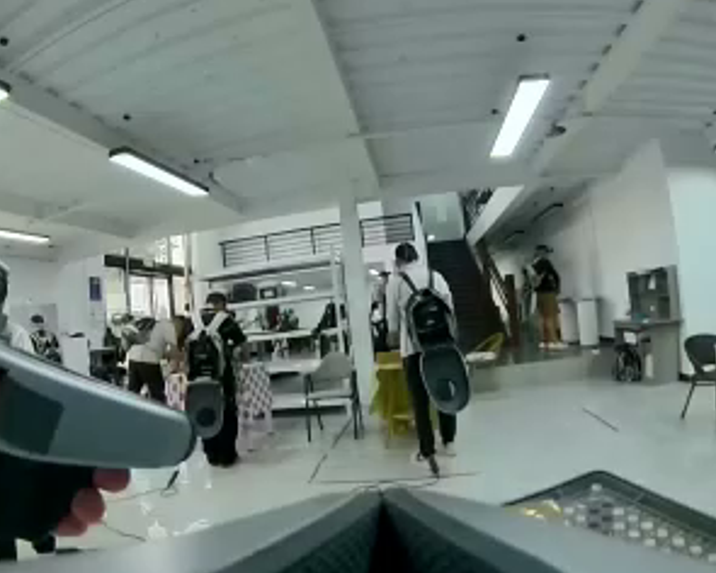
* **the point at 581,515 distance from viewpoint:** 647 millimeters
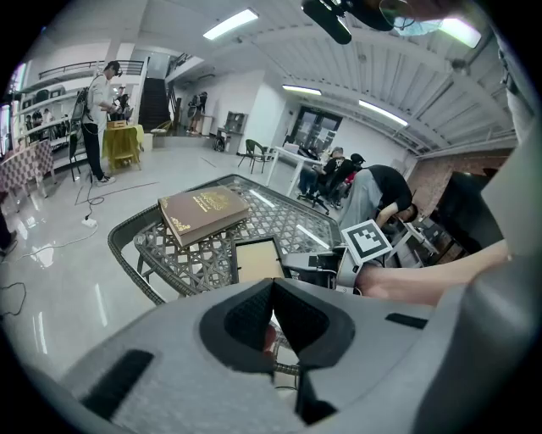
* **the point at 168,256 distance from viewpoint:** 222 millimeters
